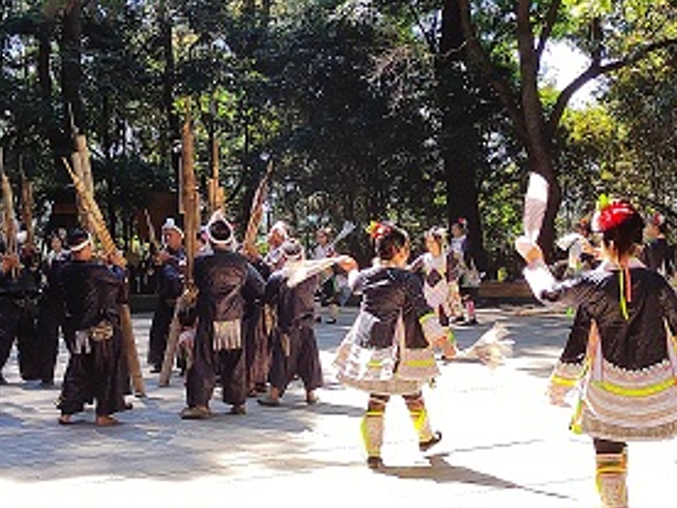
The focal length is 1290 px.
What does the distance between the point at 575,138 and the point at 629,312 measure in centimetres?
2612

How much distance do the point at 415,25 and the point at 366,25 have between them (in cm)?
267

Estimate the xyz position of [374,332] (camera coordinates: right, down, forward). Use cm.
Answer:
(23, 52, 854)

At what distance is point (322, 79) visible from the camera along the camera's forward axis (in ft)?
96.9

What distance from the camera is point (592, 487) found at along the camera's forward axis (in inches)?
301

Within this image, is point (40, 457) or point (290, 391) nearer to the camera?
point (40, 457)

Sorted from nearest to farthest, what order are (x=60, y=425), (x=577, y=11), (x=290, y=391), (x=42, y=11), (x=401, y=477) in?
(x=401, y=477)
(x=60, y=425)
(x=290, y=391)
(x=577, y=11)
(x=42, y=11)

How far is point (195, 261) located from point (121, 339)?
0.96 m

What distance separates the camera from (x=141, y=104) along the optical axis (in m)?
32.8

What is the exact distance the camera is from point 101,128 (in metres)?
31.3

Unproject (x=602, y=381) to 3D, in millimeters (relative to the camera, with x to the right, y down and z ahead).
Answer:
(1281, 626, 6482)

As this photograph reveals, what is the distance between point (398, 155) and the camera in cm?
2981

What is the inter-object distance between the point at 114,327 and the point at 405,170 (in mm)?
19237

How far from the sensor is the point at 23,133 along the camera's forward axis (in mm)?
28524

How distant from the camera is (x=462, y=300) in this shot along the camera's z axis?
22963 millimetres

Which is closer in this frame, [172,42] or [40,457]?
[40,457]

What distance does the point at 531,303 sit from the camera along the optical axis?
26.5 meters

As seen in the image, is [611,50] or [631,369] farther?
[611,50]

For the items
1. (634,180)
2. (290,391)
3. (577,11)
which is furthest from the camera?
(634,180)

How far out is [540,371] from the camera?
47.2 ft

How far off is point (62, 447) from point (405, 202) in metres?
22.1

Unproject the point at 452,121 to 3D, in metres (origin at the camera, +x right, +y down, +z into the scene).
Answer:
(2.43, -2.85, 28.33)

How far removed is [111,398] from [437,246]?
456 cm
